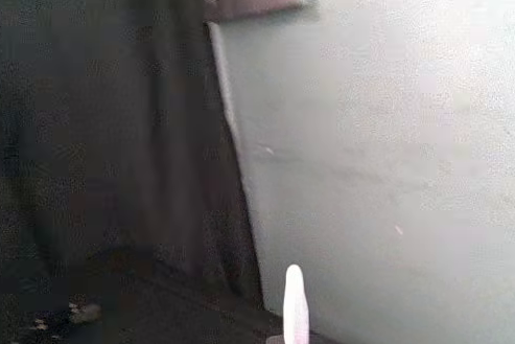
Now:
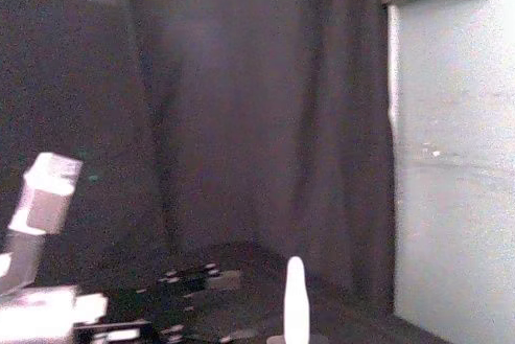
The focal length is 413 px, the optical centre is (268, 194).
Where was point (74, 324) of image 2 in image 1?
out of view
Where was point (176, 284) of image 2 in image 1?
[44, 330]
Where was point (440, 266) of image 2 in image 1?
[286, 238]
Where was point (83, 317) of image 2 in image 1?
out of view
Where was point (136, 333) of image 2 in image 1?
out of view
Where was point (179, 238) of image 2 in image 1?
[55, 258]
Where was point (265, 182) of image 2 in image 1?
[128, 193]
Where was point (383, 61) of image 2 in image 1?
[215, 73]
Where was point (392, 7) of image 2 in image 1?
[214, 26]
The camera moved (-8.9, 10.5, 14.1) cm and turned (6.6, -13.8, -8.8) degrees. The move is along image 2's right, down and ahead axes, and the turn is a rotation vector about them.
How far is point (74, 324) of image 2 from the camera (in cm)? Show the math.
Same point in image 1: out of view, so can't triangulate
Depth ≈ 33.8 cm
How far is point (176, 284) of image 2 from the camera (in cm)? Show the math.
Same point in image 1: (44, 330)
Lens distortion: small
Without the rotation = (44, 330) rotated by (-6.6, 13.8, 8.8) degrees = (134, 341)
Parallax in y = 341 − 284 = 57 px
Pixels from centre = 341 − 194 = 147 px
Depth = (focal length × move down − pixels from centre × move ahead) / parallax = (413 × 10.5 − 147 × 14.1) / 57 = (4336.5 − 2072.7) / 57 = 2263.8 / 57 = 39.7 cm
